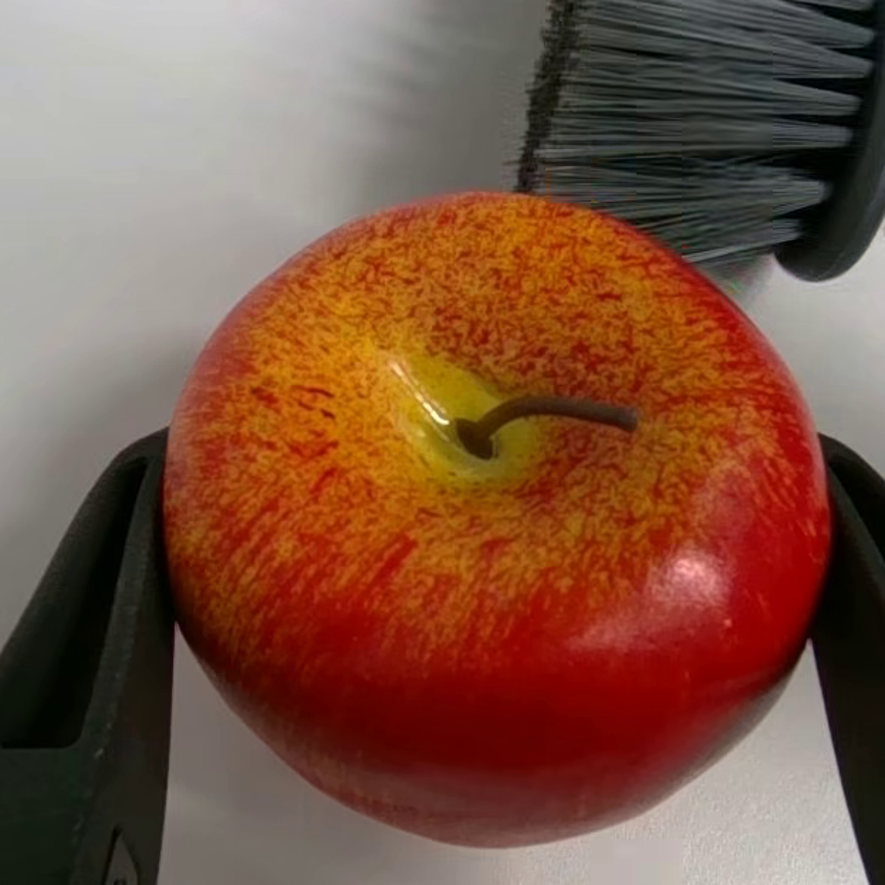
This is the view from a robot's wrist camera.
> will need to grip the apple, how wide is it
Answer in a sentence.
Edge to edge, the apple spans 2.7 inches.
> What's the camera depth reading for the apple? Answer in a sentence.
The image puts the apple at a depth of 3.6 inches.
